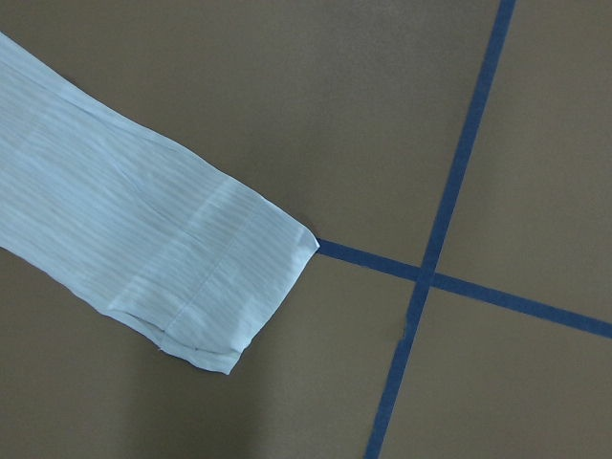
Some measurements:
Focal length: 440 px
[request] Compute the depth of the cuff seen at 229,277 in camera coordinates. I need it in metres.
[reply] 0.296 m.
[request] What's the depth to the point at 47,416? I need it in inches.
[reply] The camera is 11.7 in from the point at 47,416.
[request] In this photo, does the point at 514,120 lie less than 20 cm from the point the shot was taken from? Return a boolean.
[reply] false
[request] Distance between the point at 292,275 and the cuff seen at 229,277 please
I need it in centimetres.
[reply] roughly 4.2 cm
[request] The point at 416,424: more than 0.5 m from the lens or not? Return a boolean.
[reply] false
